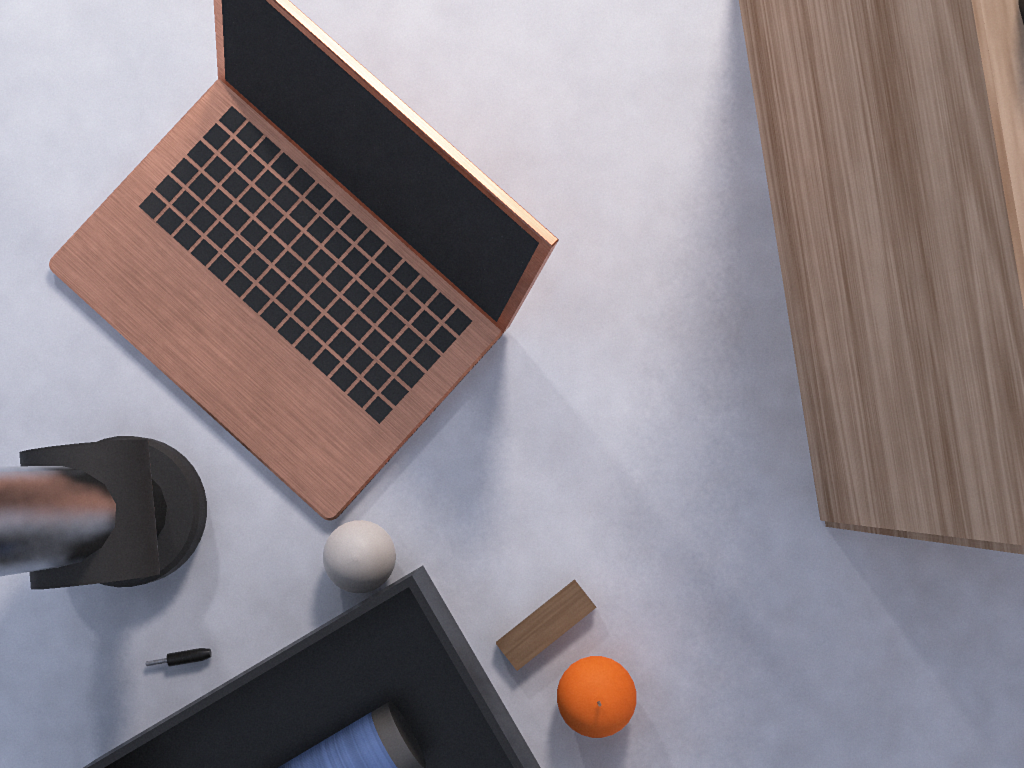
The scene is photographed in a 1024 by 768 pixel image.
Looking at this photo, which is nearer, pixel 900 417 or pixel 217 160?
pixel 900 417

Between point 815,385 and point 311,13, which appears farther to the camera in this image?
point 311,13

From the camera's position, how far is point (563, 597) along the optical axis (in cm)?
108.3

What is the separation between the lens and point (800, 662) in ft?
3.587

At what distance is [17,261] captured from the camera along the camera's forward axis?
1.117 metres

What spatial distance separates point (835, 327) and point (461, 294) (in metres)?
0.302

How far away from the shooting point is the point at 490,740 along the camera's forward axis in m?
1.086

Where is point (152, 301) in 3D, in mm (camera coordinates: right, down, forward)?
(-289, -66, 1103)

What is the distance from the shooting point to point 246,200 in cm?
110.8

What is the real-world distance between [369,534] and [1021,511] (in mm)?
533

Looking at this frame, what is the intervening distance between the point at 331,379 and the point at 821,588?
426 mm

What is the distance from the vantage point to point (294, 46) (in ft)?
3.164

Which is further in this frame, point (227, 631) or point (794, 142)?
point (227, 631)

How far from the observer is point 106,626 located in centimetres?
109.6

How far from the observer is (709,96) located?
1126 millimetres

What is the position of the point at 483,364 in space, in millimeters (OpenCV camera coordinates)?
(-23, -16, 1111)

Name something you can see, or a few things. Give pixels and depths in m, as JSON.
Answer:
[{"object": "laptop", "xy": [307, 256], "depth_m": 1.104}, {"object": "block", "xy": [545, 625], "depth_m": 1.081}]

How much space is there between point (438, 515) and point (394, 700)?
15.0 cm
